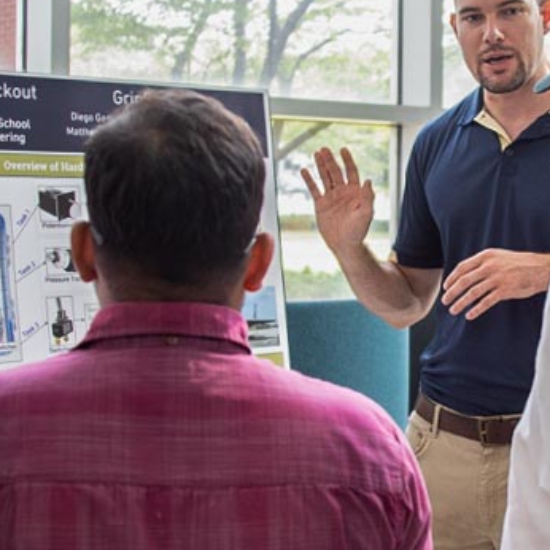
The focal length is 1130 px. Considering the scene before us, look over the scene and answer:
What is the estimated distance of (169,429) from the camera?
3.38ft

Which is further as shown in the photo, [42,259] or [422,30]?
[422,30]

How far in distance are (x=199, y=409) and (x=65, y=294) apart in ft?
4.28

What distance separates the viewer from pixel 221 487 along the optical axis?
103cm

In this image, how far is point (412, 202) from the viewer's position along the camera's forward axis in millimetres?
2501

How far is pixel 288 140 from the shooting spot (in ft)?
13.2

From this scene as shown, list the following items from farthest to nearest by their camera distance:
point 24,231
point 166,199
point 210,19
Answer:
point 210,19 > point 24,231 > point 166,199

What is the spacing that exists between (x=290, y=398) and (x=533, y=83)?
150cm

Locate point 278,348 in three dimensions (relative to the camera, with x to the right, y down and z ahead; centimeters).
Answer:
(1, 17, 255)

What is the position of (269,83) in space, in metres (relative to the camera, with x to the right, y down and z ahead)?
(-0.02, -0.68, 3.99)

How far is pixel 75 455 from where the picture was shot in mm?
1009

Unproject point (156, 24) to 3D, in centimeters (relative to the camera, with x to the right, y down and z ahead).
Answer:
(-39, -82, 370)

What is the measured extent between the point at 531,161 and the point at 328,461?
1358 millimetres

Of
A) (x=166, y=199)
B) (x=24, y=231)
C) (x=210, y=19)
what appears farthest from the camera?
(x=210, y=19)

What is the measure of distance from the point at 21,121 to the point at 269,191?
583 millimetres

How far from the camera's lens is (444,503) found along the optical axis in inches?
87.6

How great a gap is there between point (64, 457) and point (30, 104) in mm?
1487

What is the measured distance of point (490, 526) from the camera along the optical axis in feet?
7.15

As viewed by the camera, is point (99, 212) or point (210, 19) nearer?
point (99, 212)

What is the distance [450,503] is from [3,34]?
81.4 inches

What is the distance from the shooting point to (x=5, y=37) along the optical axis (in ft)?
11.3

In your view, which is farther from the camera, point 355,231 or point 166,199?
point 355,231

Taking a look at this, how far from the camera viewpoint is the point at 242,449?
3.41 feet
